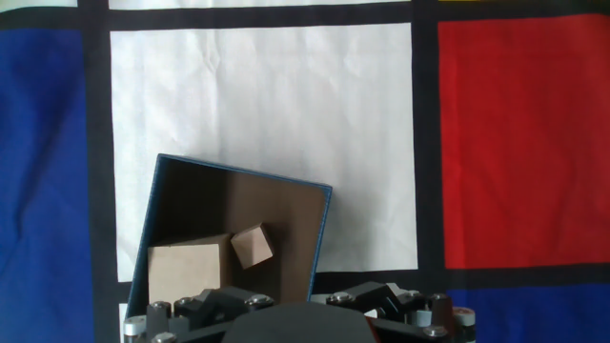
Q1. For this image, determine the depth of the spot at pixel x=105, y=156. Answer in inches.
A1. 16.6 inches.

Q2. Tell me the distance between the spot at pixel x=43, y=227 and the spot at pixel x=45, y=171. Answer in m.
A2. 0.055 meters.

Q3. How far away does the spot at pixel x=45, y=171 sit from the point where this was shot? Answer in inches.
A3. 16.5 inches.

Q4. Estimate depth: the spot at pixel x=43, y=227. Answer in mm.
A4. 420 millimeters.

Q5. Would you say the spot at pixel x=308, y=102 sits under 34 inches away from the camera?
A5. Yep.

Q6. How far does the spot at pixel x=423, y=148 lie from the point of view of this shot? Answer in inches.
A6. 16.9 inches.

